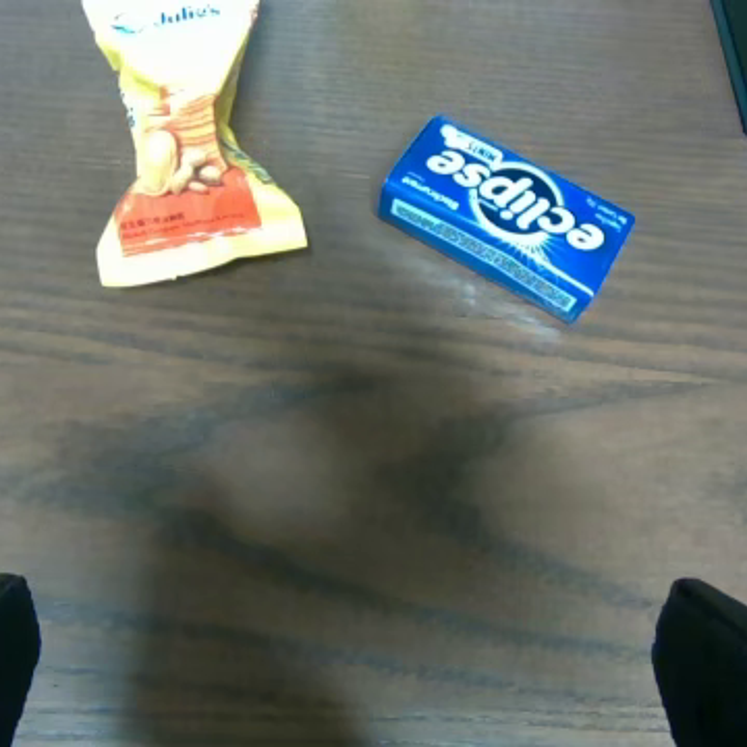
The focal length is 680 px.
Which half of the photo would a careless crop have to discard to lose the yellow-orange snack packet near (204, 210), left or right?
left
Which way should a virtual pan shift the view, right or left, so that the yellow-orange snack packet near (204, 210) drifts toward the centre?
left
